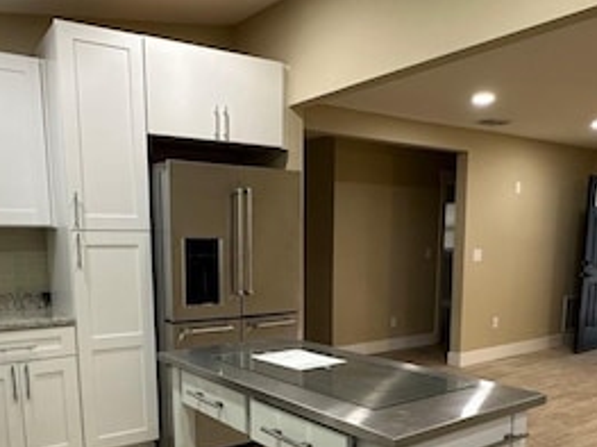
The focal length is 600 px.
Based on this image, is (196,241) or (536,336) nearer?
(196,241)

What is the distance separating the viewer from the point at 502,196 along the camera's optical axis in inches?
256

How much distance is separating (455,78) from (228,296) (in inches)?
80.5

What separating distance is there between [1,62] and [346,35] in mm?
1768

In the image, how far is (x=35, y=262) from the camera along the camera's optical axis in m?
3.61

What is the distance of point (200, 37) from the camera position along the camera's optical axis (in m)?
4.21

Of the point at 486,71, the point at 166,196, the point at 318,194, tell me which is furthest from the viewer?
the point at 318,194

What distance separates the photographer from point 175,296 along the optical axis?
327 centimetres

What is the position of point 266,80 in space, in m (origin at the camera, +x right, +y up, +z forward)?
(-0.19, 0.78, 3.76)

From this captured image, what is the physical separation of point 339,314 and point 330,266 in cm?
51

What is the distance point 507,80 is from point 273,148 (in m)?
1.64

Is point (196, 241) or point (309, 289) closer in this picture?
point (196, 241)

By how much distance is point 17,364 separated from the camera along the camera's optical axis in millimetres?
2976

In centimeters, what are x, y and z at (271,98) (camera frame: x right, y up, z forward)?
(-17, 69, 378)

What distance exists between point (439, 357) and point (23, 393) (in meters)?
4.58

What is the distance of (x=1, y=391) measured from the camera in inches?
115

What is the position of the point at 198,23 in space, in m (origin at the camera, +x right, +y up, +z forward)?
(-0.64, 1.21, 4.16)

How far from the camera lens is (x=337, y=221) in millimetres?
6289

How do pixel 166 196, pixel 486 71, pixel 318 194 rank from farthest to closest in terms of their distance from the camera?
pixel 318 194 → pixel 486 71 → pixel 166 196

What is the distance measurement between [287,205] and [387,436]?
8.06 ft

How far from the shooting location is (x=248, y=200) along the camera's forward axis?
11.5ft

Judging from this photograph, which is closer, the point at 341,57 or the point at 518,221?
the point at 341,57

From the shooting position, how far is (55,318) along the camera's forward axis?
312 centimetres
